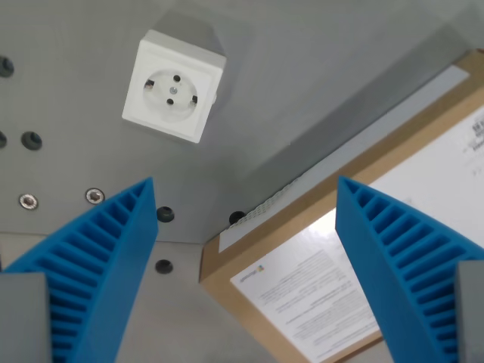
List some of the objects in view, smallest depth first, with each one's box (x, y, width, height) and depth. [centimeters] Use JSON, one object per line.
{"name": "white power socket", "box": [123, 13, 103, 130], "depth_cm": 33.1}
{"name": "cardboard box", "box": [200, 51, 284, 312], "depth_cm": 39.1}
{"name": "metal screw", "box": [85, 188, 20, 16], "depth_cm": 42.7}
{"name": "metal screw", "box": [19, 194, 20, 16], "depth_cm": 43.0}

